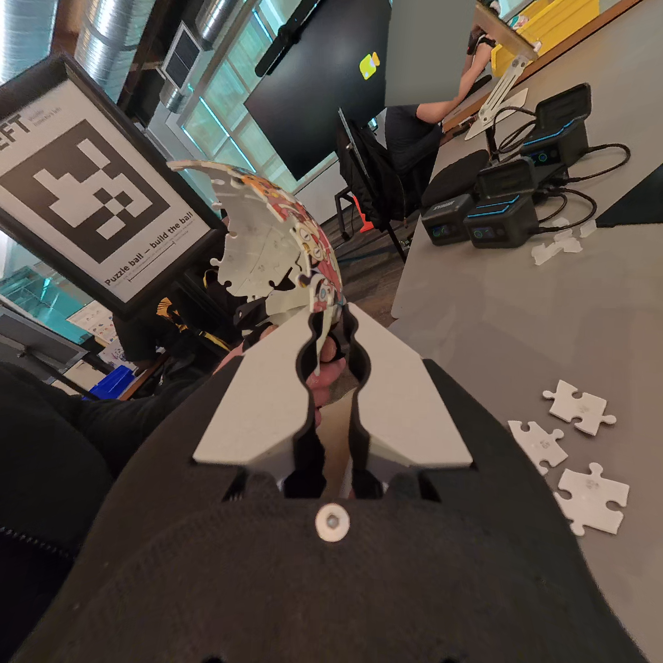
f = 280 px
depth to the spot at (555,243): 31.8 cm.
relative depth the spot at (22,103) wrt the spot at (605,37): -40.8 cm.
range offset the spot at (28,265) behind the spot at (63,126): 359.7 cm.
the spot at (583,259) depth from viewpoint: 28.4 cm.
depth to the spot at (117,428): 31.9 cm.
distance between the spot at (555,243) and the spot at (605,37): 102.4 cm.
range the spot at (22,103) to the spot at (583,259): 73.5 cm.
